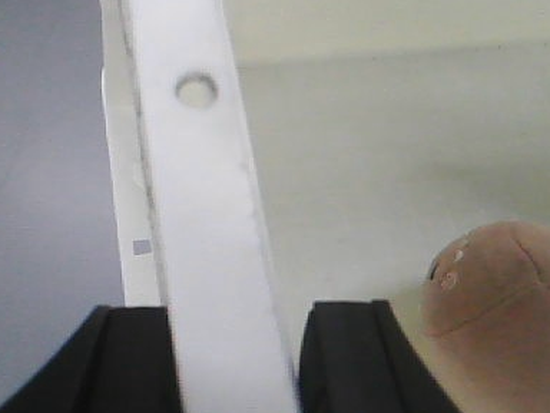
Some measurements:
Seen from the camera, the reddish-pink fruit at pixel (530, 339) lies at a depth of 25.1cm.
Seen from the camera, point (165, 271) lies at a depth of 9.3cm.
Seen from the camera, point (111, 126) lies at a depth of 36.3cm.
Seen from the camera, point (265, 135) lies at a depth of 34.5cm.
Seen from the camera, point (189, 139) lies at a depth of 9.7cm.
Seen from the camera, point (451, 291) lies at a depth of 26.9cm.
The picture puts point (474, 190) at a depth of 35.5cm.
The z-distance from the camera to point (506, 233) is 26.7cm.
